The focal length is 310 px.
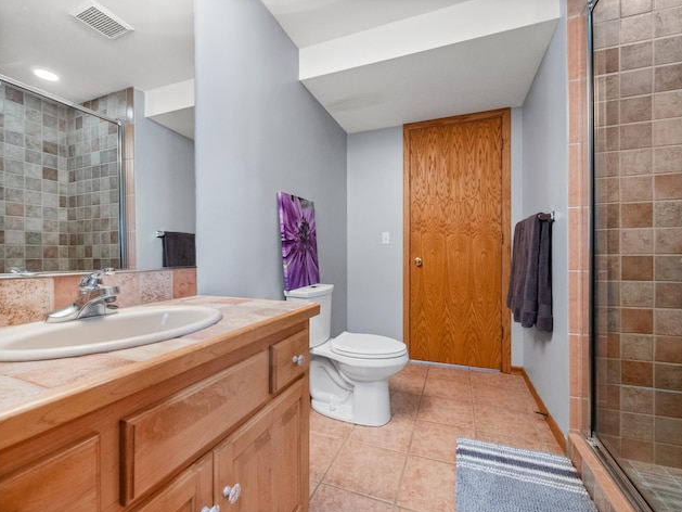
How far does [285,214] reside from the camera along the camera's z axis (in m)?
1.80

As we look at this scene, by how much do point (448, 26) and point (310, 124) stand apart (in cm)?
100

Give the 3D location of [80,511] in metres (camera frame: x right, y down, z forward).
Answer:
(-0.33, 0.33, 0.39)

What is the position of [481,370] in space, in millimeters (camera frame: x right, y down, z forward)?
(1131, 919, 2455)

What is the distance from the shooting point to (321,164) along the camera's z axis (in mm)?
2351

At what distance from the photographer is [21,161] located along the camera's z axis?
2.48 ft

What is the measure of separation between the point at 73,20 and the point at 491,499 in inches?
83.5

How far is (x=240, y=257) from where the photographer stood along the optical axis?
150cm

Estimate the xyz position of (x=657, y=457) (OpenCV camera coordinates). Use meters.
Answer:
(1.26, 0.80, 1.22)

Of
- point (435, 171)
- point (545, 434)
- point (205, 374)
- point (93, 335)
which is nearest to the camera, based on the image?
point (205, 374)

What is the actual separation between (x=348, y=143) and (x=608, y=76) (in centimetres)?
193

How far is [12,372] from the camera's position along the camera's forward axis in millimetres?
452

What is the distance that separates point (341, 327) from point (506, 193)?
5.69 ft

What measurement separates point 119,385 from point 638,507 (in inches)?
59.6

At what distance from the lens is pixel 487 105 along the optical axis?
2.34m

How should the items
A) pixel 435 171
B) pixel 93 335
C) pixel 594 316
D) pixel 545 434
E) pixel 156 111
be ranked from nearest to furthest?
pixel 93 335, pixel 156 111, pixel 594 316, pixel 545 434, pixel 435 171

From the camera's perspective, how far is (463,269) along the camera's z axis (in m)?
2.51

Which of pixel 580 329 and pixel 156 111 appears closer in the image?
pixel 156 111

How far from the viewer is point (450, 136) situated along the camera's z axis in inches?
100

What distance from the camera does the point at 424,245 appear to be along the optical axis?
2624 mm

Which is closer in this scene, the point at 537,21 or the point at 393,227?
the point at 537,21

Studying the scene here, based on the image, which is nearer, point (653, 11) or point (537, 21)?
point (653, 11)

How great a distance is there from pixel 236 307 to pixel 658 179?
1722 millimetres
